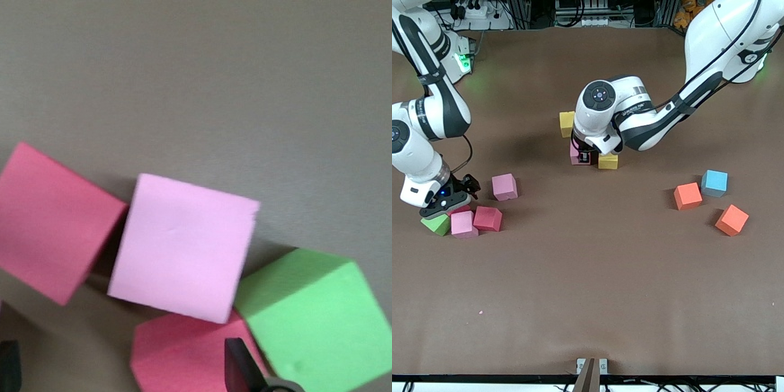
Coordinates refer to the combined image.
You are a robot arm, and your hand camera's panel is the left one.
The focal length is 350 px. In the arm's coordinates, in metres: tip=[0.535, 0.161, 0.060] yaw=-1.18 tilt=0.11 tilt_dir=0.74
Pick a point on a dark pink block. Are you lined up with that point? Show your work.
Dark pink block: at (193, 372)
Going straight down, the gripper lands at: (132, 306)
Gap right in the picture ≈ 0.033 m
Gap up in the picture ≈ -0.016 m
Picture right, in the arm's axes = (cos(yaw), sin(yaw)) = (cos(-1.18), sin(-1.18)) = (0.381, -0.925)
Picture up, in the arm's axes = (-sin(yaw), cos(yaw)) = (0.925, 0.381)
Move = gap right · picture right + gap up · picture up = 0.033 · (0.381, -0.925) + (-0.016) · (0.925, 0.381) = (-0.002, -0.037) m
New position = tip + move = (0.535, 0.161) + (-0.002, -0.037) = (0.533, 0.124) m
Distance to move = √((-0.002)² + (-0.037)²) = 0.037 m
Lined up (within 0.02 m)? 0.037 ≥ 0.02, so no
